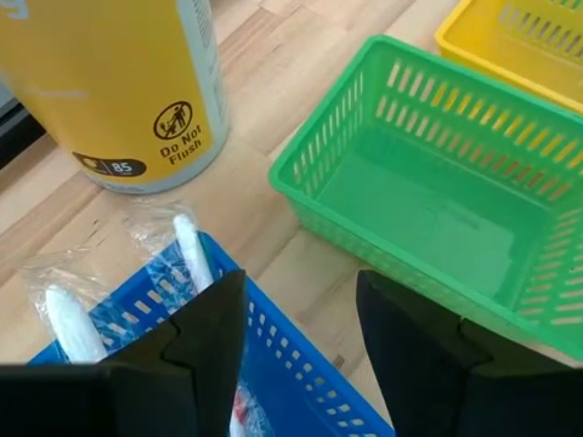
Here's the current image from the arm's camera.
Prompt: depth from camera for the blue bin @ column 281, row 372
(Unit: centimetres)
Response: Approximately 18.5 cm.

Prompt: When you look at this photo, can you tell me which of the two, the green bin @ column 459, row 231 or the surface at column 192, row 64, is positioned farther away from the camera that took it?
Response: The farther one is the green bin @ column 459, row 231.

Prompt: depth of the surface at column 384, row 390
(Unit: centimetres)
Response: About 9.0 cm from the camera.

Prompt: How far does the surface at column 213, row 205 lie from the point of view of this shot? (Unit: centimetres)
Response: Somewhere near 23.9 cm.

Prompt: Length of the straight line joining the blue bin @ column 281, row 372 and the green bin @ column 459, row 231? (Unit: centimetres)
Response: I get 13.0 cm.

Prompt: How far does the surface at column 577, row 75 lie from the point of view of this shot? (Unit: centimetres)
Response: Approximately 28.1 cm.

